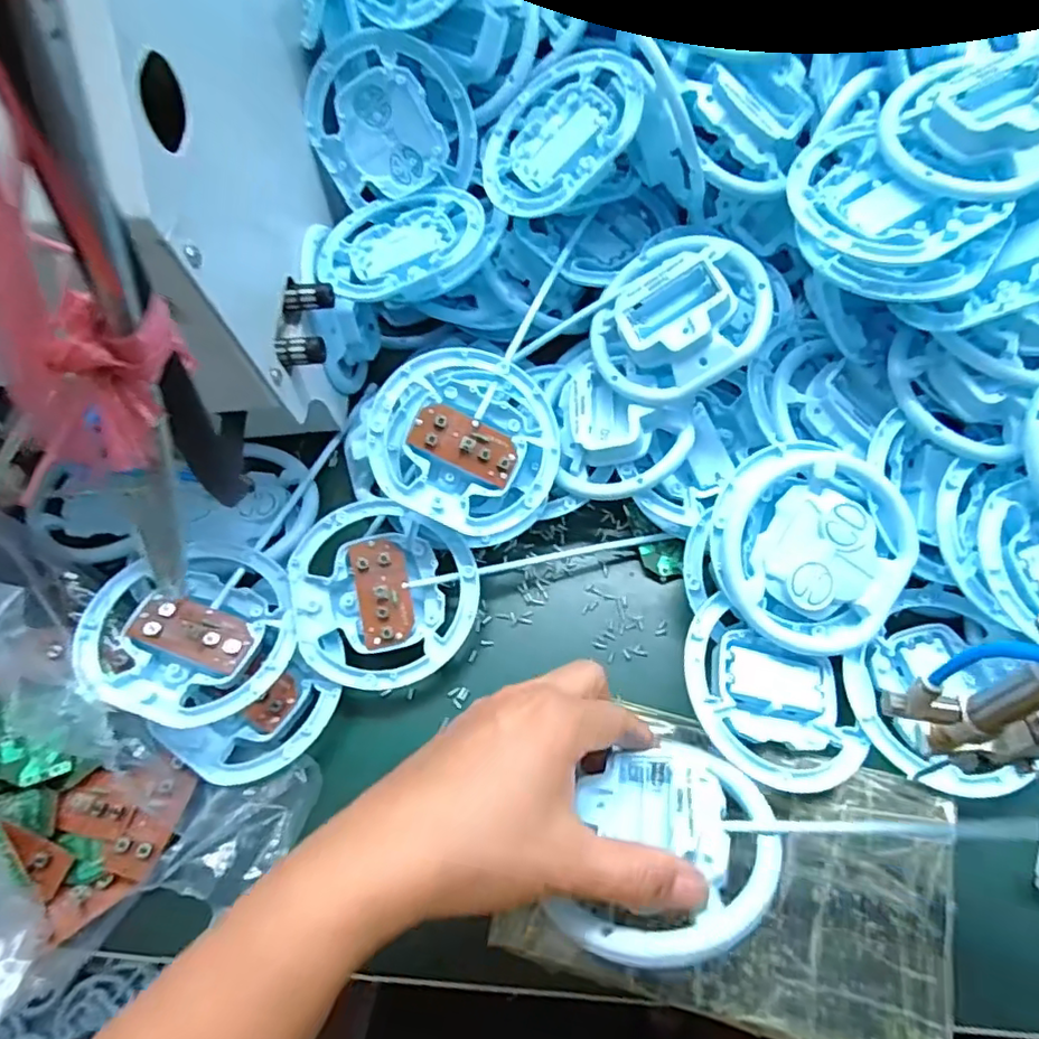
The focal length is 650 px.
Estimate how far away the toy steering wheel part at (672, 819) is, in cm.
26.4
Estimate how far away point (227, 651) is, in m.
0.344
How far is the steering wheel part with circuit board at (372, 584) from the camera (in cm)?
37.7
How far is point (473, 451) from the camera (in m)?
0.367
